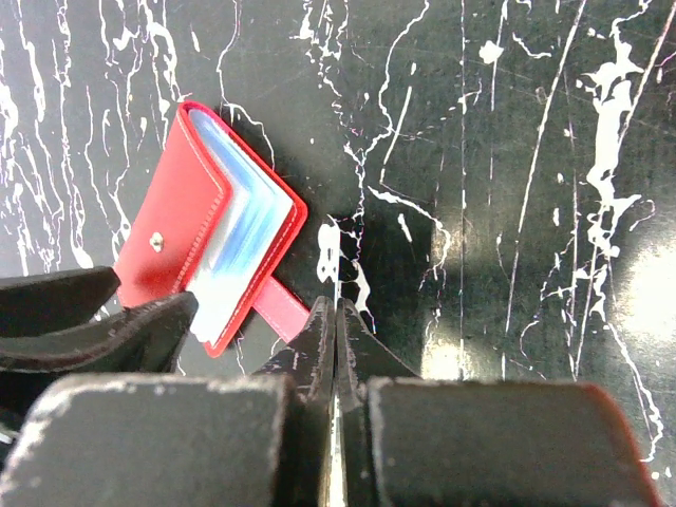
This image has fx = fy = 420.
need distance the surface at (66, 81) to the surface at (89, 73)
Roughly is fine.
1 inch
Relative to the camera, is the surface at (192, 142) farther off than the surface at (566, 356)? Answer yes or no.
Yes
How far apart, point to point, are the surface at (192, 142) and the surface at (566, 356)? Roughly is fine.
6 inches
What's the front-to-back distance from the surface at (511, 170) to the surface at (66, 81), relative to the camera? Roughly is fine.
5 inches
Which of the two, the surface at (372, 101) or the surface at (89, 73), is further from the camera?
The surface at (89, 73)
